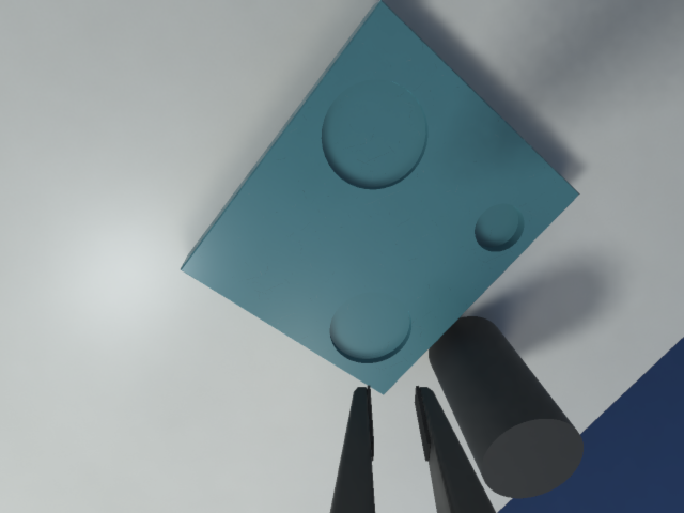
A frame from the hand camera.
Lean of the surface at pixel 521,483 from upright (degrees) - 90°
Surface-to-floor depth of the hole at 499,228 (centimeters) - 0.5 cm
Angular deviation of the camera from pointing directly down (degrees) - 24°
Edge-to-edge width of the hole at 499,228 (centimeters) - 1.9 cm
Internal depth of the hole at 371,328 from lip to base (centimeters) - 0.3 cm
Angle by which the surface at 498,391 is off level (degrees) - 90°
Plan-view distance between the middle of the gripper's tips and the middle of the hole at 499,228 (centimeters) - 5.5 cm
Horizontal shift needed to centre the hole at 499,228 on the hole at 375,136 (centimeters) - 5.7 cm
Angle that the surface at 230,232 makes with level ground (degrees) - 0°
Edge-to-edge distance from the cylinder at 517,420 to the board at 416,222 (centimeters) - 0.6 cm
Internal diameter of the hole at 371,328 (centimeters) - 3.2 cm
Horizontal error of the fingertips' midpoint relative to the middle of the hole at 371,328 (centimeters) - 3.0 cm
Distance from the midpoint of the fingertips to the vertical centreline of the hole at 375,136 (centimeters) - 4.5 cm
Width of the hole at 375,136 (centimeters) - 3.5 cm
